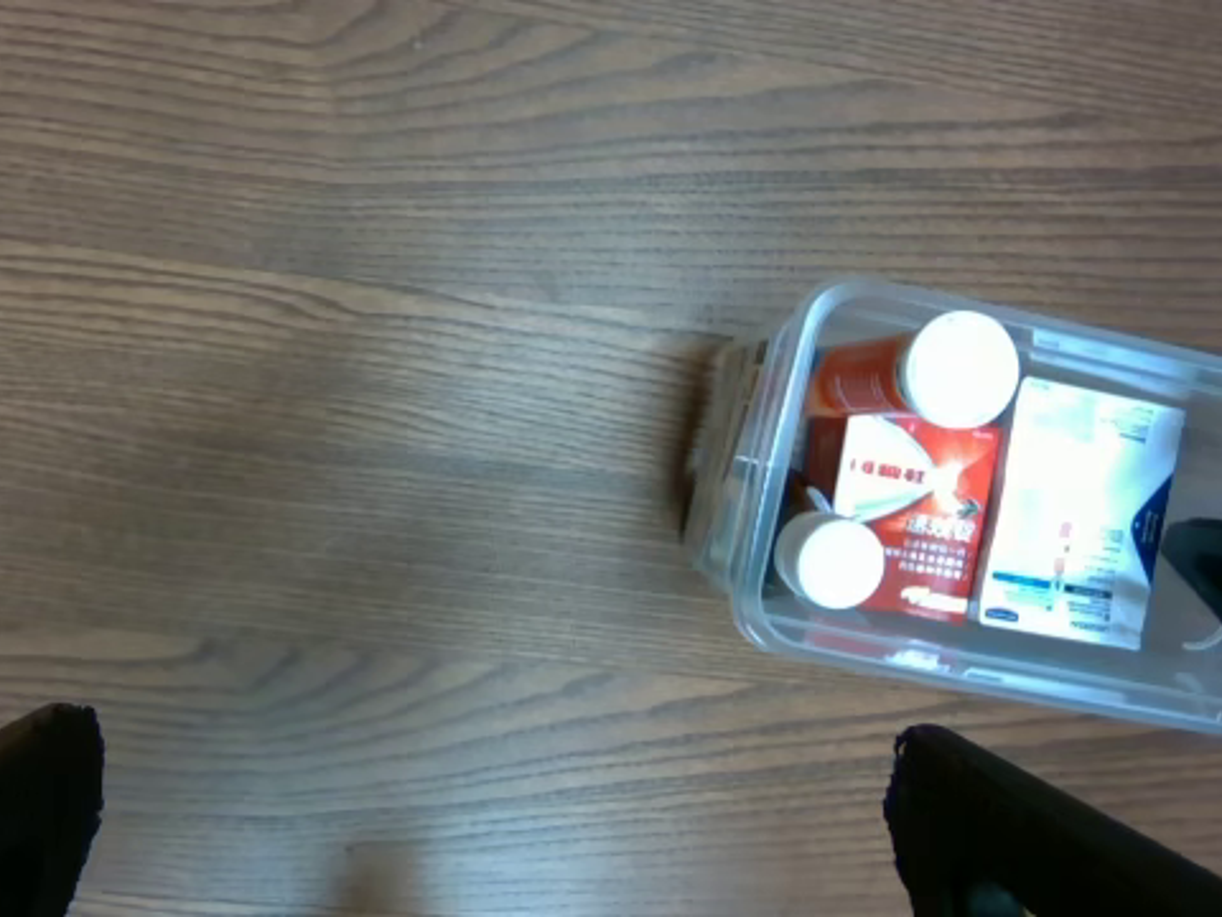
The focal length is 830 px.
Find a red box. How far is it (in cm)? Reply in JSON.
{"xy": [899, 469], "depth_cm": 34.7}
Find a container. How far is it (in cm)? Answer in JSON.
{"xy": [1182, 683], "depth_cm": 39.6}
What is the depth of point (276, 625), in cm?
36.5
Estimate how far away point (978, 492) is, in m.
0.35
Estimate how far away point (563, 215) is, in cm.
36.4
